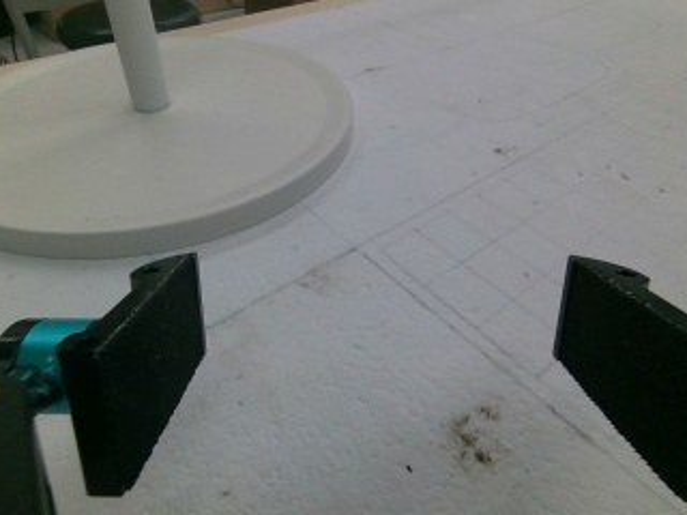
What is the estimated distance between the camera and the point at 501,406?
0.446 feet

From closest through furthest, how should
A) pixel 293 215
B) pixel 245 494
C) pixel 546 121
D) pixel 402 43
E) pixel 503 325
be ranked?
pixel 245 494
pixel 503 325
pixel 293 215
pixel 546 121
pixel 402 43

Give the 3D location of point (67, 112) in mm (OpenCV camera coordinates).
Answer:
(-143, -75, 237)

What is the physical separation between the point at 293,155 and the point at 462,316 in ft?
0.347

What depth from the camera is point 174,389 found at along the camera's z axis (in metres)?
0.087

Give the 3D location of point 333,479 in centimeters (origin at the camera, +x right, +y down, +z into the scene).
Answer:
(-0.3, 5.7, 11.9)

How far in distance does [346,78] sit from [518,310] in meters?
0.204

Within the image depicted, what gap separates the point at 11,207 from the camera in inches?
7.10

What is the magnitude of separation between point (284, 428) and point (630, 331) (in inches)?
3.48

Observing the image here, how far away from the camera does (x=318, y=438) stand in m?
0.127

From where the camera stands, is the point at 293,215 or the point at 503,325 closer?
the point at 503,325

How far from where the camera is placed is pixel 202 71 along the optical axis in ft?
0.912

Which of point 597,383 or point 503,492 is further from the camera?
point 503,492

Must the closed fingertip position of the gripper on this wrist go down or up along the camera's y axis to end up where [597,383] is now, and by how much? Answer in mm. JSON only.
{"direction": "down", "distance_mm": 17}

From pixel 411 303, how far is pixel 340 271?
0.096 feet

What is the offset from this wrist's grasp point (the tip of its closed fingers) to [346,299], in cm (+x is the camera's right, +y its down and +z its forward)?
(-0.6, 0.7, 5.1)

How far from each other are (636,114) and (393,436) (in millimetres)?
254

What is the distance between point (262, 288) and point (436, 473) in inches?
3.28

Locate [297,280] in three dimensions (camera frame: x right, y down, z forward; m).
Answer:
(-0.017, 0.008, 0.170)

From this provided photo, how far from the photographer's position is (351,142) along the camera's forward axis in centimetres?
24.0

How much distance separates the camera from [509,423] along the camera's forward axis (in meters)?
0.132

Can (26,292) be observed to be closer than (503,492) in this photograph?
No

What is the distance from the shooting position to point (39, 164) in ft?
0.663

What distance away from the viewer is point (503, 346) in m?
0.151

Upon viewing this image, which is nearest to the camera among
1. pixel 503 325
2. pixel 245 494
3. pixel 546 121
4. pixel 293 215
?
pixel 245 494

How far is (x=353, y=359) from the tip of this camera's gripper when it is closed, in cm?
4.1

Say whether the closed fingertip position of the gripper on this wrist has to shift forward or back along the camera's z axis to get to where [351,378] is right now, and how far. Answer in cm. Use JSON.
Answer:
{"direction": "forward", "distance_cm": 2.7}
